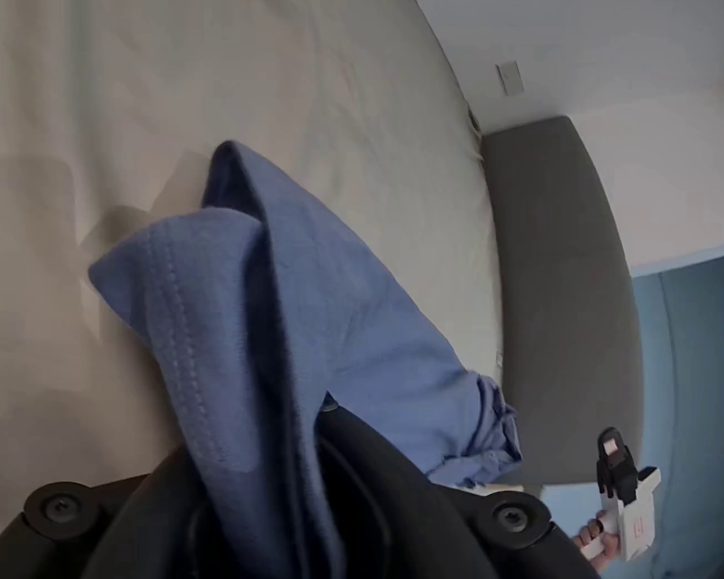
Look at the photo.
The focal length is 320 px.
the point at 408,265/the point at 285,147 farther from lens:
The point at 408,265
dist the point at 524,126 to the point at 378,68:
1343 millimetres
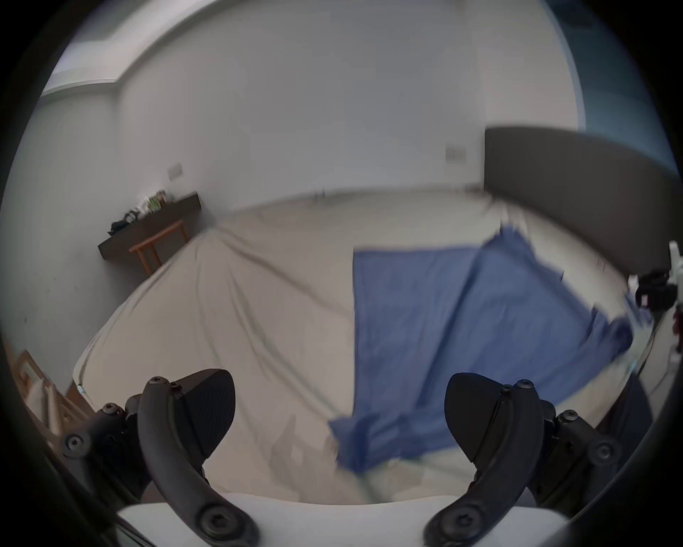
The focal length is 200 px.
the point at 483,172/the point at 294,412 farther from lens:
The point at 483,172
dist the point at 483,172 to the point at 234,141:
1871 millimetres
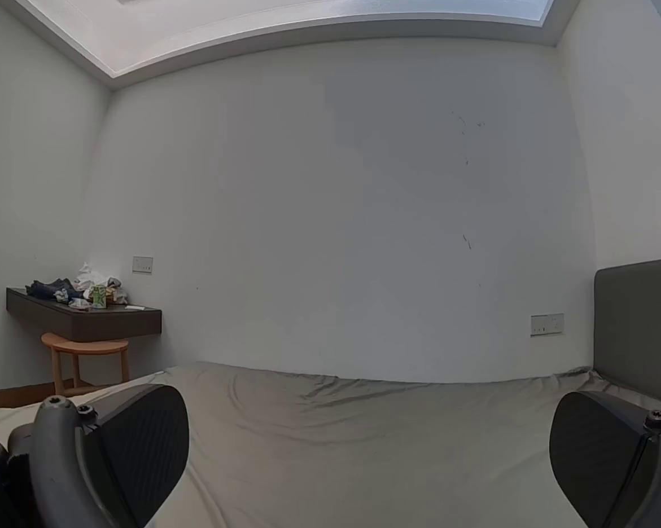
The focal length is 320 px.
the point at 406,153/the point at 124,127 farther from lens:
The point at 124,127
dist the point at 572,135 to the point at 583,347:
1107 millimetres
